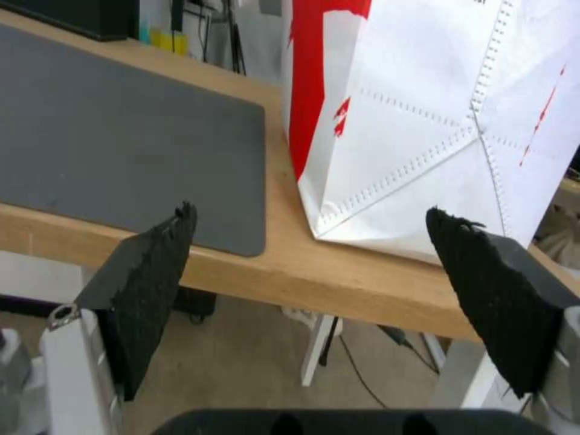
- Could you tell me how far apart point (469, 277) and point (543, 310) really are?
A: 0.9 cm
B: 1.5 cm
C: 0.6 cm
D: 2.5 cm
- D
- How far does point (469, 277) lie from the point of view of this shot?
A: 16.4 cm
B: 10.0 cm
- B
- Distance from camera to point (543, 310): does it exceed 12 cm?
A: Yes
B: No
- B
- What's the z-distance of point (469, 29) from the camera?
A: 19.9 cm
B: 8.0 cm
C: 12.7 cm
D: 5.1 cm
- A
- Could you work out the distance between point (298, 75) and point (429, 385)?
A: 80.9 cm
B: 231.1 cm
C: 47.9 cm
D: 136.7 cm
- D
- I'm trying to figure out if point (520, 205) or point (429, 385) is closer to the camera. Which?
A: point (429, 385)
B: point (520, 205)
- B
